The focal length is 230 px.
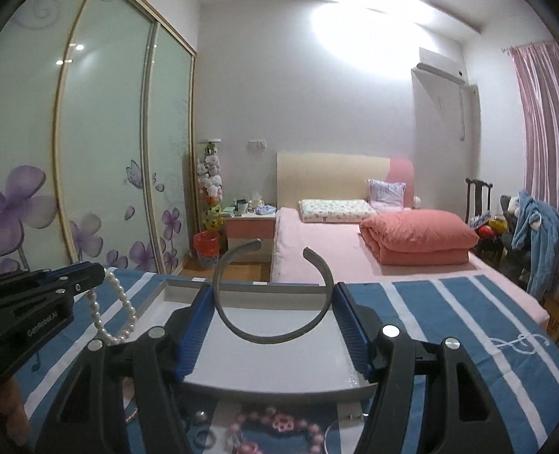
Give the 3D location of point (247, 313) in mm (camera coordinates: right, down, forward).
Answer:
(-51, 140, 348)

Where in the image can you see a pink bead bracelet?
(278, 437)

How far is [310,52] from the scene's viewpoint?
1.843 metres

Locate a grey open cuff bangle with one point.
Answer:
(271, 332)

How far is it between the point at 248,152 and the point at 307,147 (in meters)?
0.587

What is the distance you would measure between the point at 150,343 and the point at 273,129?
227.2cm

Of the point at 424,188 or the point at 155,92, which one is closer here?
the point at 155,92

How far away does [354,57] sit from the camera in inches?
72.26

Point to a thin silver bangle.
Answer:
(330, 443)

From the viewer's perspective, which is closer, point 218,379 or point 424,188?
point 218,379

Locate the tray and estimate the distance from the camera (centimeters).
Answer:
(275, 387), 21.1 centimeters

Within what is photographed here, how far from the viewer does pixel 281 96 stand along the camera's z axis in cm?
200.1

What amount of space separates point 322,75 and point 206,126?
1.320m

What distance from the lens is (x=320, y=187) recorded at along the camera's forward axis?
2167 mm

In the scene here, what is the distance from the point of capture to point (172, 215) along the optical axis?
1801 millimetres

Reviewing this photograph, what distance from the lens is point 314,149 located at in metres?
2.146

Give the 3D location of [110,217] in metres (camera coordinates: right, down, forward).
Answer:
(-0.972, -0.063, 1.040)

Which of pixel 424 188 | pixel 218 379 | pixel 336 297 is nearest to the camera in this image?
pixel 336 297

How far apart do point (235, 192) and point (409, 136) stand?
6.562 feet

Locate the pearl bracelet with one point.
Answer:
(114,310)

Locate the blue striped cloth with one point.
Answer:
(459, 323)

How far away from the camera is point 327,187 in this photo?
2164 millimetres

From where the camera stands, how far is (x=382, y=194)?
204.5cm
